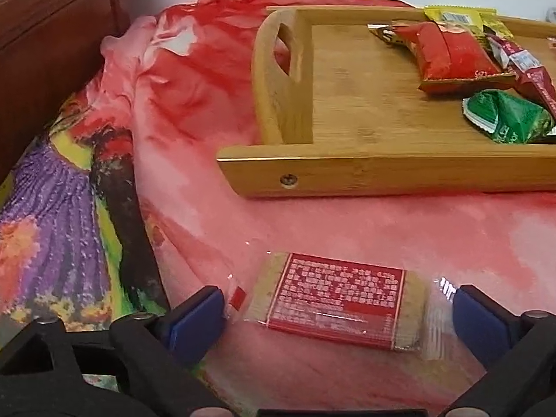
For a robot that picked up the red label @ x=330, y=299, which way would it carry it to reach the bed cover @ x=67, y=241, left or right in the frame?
Left
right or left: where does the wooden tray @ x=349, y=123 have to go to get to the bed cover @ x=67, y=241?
Left
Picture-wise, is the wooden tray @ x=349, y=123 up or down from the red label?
Up
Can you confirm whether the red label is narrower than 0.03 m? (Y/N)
N
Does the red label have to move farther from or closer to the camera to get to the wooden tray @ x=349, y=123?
Farther
